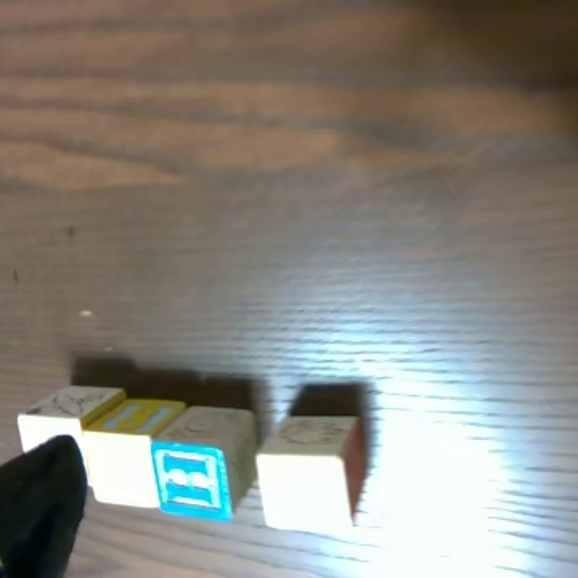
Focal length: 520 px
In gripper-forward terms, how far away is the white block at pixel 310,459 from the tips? About 65 millimetres.
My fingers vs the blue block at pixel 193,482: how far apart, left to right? Something like 50 millimetres to the left.
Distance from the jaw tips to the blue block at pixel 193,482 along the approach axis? About 72 millimetres along the axis.
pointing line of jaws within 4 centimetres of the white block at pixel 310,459 No.
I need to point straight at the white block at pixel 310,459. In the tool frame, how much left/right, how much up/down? Move 7 millimetres to the left and 56 millimetres down.
